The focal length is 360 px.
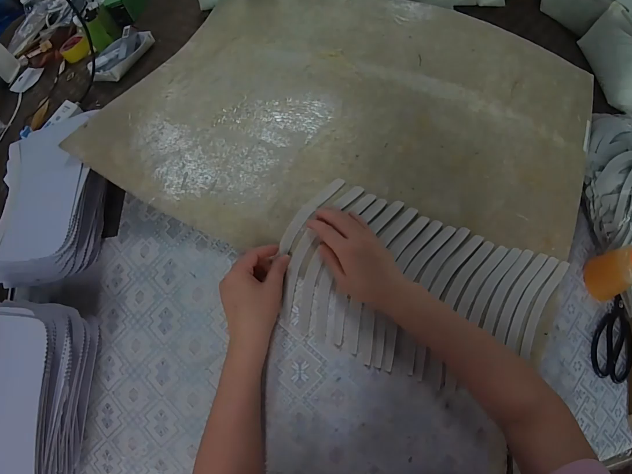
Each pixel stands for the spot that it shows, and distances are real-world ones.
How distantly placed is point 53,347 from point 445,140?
618 mm

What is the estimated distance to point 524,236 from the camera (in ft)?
1.531

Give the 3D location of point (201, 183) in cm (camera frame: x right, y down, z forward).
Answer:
(-16.8, -8.3, 50.8)

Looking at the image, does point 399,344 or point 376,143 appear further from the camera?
point 376,143

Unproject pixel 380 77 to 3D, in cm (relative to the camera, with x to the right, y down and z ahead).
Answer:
(11.3, -27.2, 55.7)

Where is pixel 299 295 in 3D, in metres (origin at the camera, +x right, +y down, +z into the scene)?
(-0.021, 0.077, 0.462)

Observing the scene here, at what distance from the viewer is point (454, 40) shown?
1.744 feet

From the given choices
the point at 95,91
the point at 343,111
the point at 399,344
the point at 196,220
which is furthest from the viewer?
the point at 95,91

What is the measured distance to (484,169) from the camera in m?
0.498

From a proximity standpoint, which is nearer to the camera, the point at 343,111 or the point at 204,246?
the point at 204,246

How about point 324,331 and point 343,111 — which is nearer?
point 324,331

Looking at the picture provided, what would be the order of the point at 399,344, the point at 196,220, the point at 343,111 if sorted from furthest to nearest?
the point at 343,111
the point at 196,220
the point at 399,344

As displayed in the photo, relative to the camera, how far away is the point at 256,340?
0.385 metres

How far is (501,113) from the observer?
1.639ft

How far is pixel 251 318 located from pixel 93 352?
0.866 feet

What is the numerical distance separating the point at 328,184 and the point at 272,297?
0.633ft

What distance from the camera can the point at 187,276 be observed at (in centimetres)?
48.4

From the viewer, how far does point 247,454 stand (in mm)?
349

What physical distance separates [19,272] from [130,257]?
0.666ft

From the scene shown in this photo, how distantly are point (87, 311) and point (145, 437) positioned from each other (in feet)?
0.730

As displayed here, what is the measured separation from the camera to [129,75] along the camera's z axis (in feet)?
2.306

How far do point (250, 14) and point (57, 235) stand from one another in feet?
1.901

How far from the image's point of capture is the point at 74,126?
48.6cm
